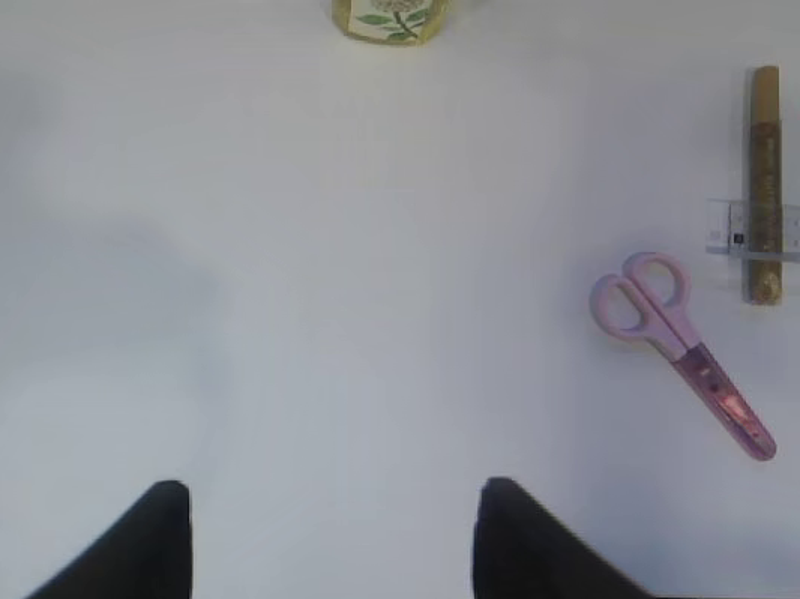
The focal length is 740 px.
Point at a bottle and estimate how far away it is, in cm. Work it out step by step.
Position in the image: (377, 21)
Edges: (335, 22), (442, 22)
Size in the image = 442 - 335 = 107 px
Real size ~ 5.7 cm
Distance = focal length * real size / size in the image = 740 * 5.7 / 107 = 39.4 cm
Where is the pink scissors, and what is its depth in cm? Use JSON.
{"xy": [665, 326], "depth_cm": 39.2}
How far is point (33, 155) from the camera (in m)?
0.393
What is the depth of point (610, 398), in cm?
39.1
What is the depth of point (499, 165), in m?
0.401
